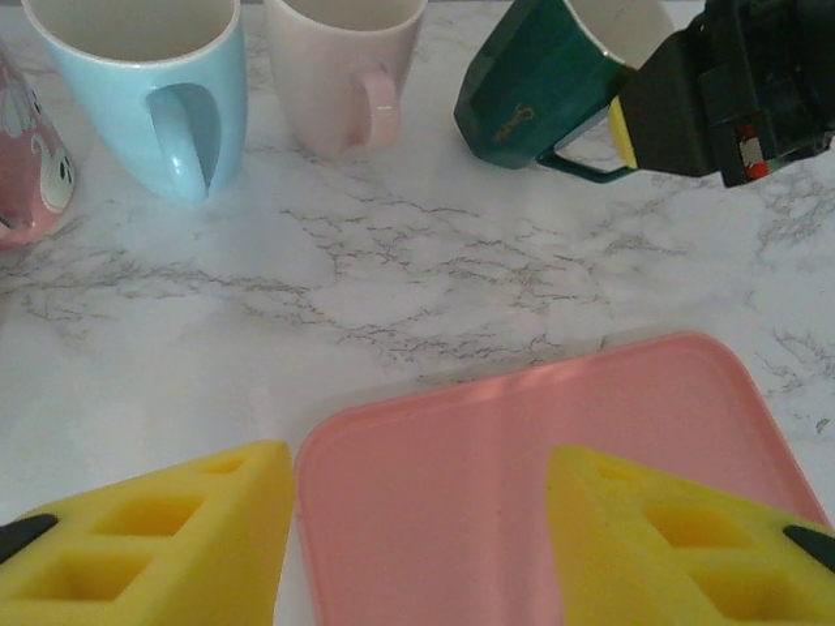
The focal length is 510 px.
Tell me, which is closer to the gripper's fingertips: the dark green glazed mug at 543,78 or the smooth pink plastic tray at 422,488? The smooth pink plastic tray.
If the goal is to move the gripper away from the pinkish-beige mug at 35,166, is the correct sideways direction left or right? Right.
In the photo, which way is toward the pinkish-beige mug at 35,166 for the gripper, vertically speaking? Up.
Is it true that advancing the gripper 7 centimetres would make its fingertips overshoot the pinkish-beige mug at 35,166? No.
